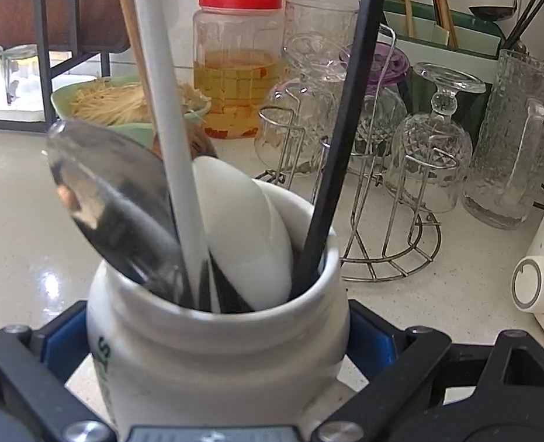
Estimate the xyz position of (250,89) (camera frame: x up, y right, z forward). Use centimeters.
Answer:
(14.5, -2.1, 46.1)

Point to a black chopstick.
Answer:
(354, 76)

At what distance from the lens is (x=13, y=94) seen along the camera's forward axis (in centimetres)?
46.8

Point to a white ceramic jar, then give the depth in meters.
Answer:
(214, 358), 0.087 meters

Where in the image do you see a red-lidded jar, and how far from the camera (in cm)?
(238, 59), 44.3 cm

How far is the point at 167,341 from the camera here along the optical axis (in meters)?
0.086

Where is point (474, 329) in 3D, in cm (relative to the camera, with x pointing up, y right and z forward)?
(-7.6, 14.4, 27.3)

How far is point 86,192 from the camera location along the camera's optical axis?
0.272 feet

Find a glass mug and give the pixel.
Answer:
(521, 141)

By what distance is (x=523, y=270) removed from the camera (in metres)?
0.274

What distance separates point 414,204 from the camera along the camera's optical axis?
376 millimetres

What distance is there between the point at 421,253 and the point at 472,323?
77 mm

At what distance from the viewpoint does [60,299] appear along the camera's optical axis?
9.97 inches

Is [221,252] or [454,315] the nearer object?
[221,252]

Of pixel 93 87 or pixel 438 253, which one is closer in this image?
pixel 438 253

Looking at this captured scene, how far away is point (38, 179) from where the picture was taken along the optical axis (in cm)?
36.6

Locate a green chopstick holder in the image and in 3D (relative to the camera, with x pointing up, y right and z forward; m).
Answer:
(435,30), at (0.198, 0.180, 0.405)

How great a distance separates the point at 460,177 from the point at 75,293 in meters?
0.311

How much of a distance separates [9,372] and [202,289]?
43 mm

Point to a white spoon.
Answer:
(245, 235)

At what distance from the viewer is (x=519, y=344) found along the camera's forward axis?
84 mm

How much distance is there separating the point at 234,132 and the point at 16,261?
0.927 feet

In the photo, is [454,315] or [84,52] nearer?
[454,315]
